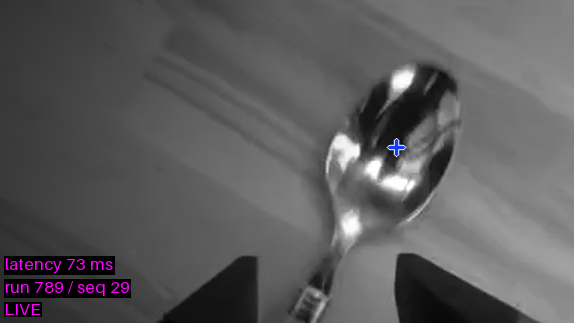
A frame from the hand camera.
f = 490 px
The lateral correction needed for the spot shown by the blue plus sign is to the right.
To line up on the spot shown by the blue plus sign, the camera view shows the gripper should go up.
